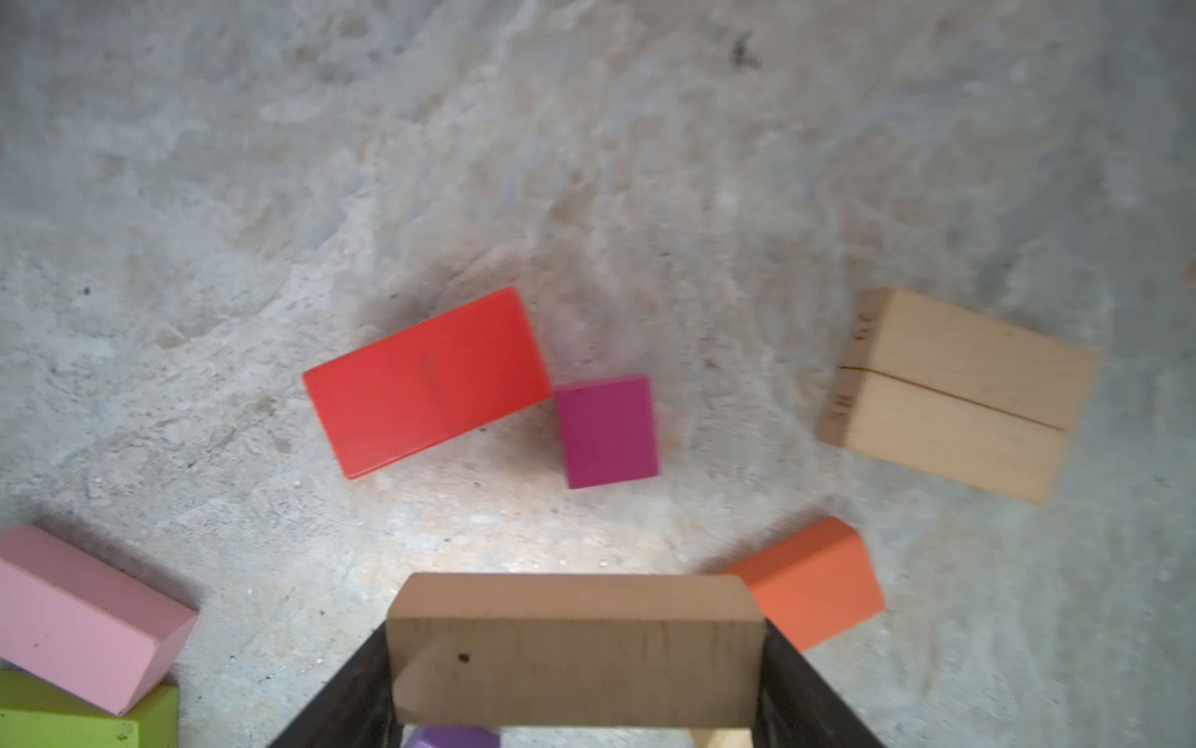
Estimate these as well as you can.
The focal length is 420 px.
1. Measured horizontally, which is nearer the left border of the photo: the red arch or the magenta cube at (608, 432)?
the red arch
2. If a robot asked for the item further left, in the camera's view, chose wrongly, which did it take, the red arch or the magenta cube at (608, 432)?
the magenta cube
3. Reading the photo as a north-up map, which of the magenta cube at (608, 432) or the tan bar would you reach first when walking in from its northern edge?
the magenta cube
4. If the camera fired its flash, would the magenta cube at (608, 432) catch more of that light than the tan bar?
no
